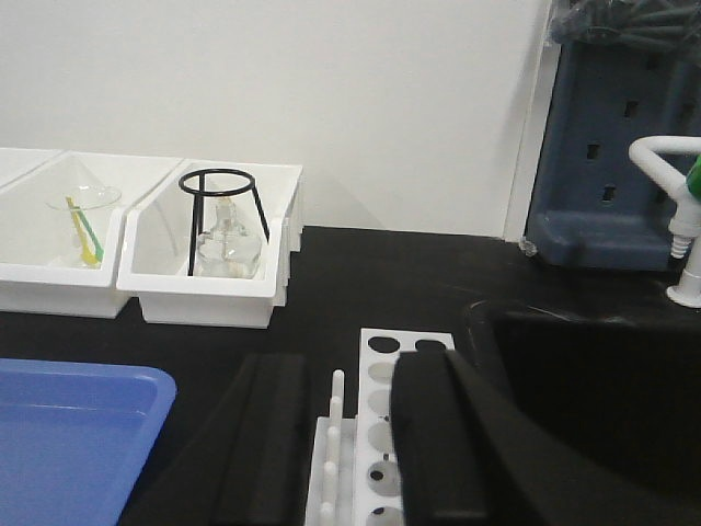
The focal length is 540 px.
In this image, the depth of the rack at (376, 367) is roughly 14 inches.
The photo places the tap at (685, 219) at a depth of 17 inches.
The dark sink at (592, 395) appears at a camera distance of 24 inches.
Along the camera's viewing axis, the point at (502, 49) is 27 inches out.
